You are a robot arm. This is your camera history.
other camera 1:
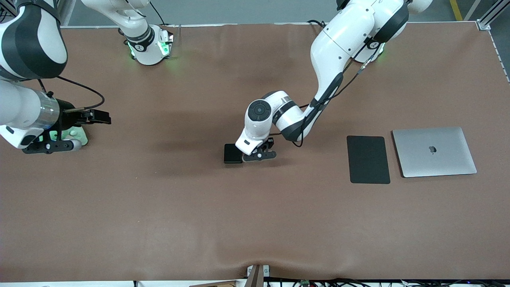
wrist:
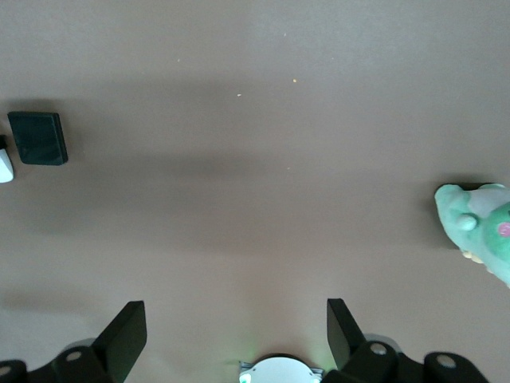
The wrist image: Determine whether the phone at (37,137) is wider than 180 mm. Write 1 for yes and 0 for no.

0

